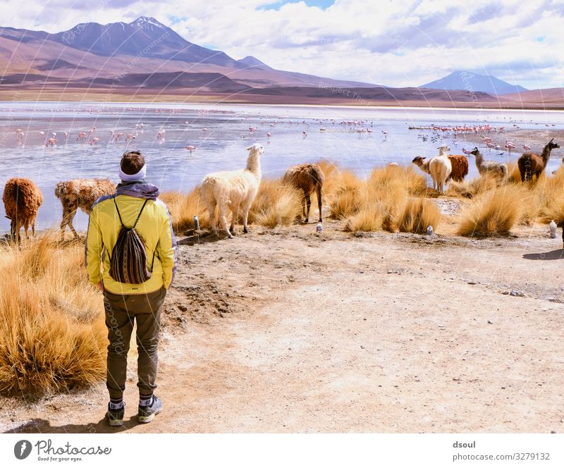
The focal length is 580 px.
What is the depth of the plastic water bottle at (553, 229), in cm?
1030.5
